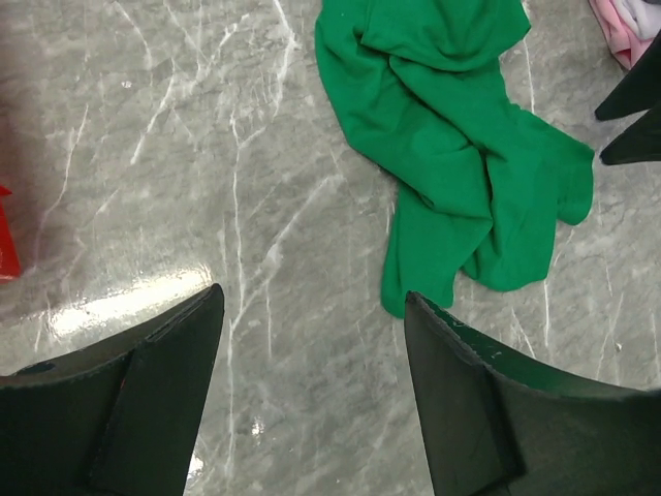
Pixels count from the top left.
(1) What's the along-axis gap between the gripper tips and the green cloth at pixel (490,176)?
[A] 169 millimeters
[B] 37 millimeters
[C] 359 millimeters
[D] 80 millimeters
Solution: A
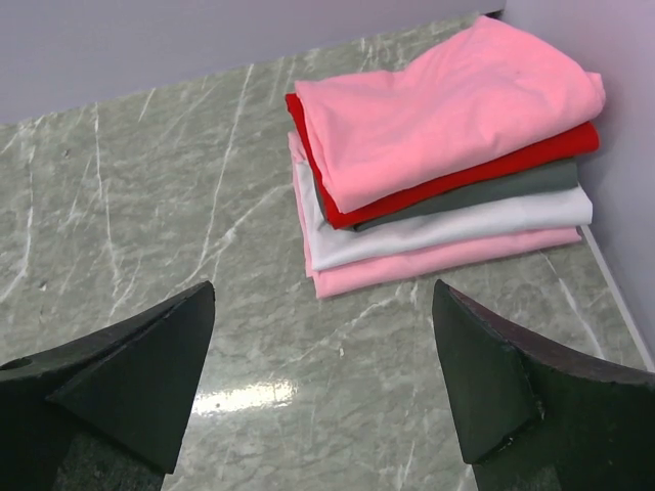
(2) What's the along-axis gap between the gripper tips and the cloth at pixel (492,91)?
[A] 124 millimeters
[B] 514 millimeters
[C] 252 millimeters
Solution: C
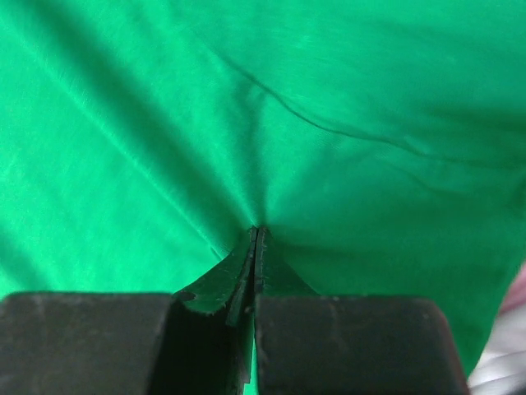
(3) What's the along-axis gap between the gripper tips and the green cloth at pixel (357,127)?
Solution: 18 millimeters
